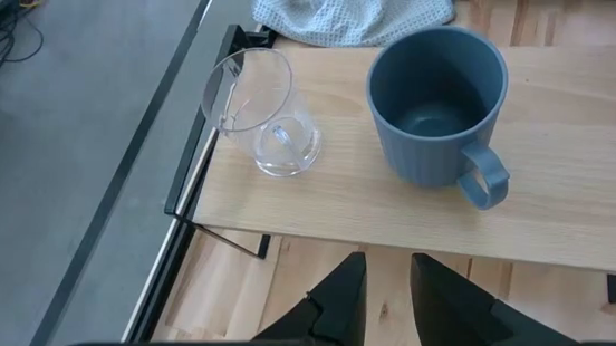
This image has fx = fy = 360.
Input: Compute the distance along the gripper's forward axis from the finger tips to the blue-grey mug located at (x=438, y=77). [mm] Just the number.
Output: 195
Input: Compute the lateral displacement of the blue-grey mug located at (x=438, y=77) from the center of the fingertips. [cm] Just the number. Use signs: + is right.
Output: 5.2
